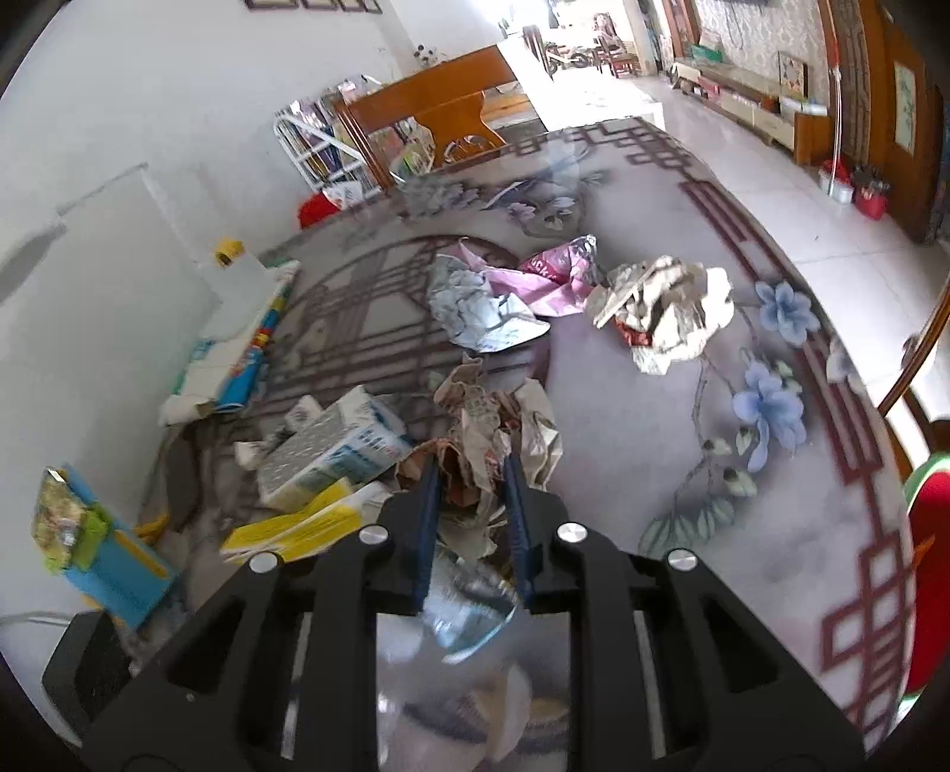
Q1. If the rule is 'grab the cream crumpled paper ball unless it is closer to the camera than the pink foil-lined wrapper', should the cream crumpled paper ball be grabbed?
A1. no

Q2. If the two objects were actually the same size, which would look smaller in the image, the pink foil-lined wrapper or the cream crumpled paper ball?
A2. the pink foil-lined wrapper

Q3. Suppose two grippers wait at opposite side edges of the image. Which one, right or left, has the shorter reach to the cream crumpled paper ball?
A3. right

